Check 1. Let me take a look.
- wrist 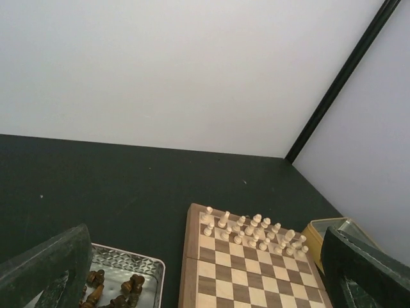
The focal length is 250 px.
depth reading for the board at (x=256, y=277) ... 456 millimeters
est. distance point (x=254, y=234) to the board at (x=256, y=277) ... 104 millimeters
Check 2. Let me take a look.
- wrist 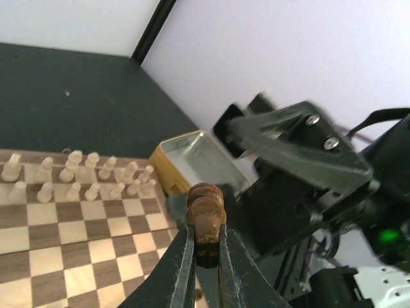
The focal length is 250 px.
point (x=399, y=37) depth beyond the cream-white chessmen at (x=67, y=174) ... 174 millimeters
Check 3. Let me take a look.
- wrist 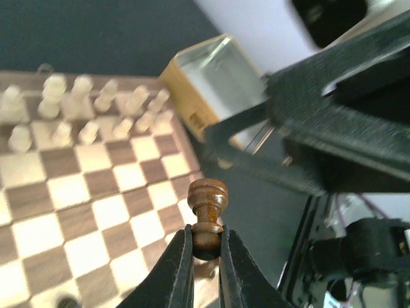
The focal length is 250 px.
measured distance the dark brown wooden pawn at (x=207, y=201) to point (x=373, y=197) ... 739 millimeters
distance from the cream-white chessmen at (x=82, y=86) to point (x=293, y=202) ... 410 millimeters
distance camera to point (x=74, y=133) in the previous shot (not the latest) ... 446 millimeters
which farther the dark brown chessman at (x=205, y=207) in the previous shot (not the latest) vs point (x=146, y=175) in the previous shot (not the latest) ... point (x=146, y=175) in the previous shot (not the latest)
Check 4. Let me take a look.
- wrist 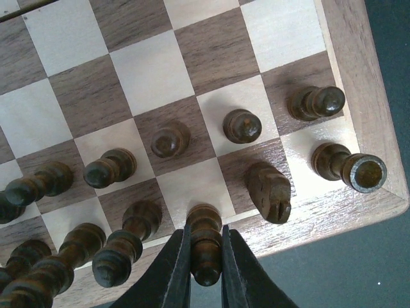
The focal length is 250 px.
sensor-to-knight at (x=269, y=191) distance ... 85 millimeters
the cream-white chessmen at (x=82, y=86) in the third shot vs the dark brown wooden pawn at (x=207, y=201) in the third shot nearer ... the dark brown wooden pawn
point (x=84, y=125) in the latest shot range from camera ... 117 millimeters
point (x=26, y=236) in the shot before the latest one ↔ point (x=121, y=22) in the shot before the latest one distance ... 332 millimeters
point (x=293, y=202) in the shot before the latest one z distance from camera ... 485 millimeters
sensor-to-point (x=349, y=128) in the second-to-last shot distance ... 72 millimeters
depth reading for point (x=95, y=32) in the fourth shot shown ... 111 millimeters
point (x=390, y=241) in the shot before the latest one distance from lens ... 335 millimeters
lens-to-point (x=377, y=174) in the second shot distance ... 208 millimeters
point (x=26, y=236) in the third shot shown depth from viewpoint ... 197 millimeters
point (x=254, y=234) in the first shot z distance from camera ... 547 millimeters
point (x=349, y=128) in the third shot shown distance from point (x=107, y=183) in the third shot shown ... 232 millimeters
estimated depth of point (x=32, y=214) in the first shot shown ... 427 millimeters
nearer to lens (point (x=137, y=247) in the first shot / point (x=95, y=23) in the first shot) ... point (x=137, y=247) in the first shot
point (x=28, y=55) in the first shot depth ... 510 millimeters
